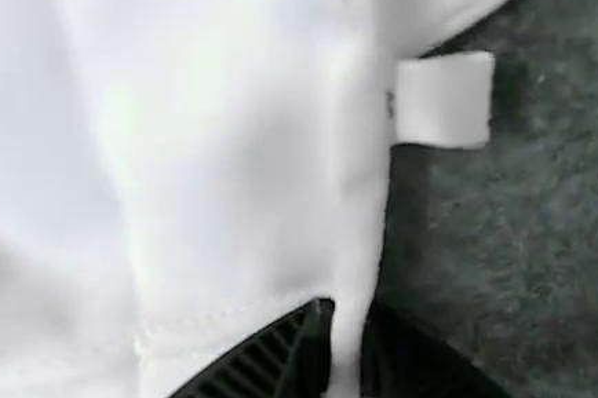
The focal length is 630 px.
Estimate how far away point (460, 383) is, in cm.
10.3
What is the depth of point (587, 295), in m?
0.137
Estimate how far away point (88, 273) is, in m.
0.125
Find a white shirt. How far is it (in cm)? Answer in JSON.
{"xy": [141, 98], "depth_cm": 11.3}
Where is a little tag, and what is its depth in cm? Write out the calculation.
Position in the image: (444, 98)
Edges: (394, 99), (491, 99)
Apparent span = 491 − 394 = 97 px
True span ≈ 1.7 cm
Distance = focal length × true span ÷ apparent span = 630 × 1.7 ÷ 97 = 11.0 cm
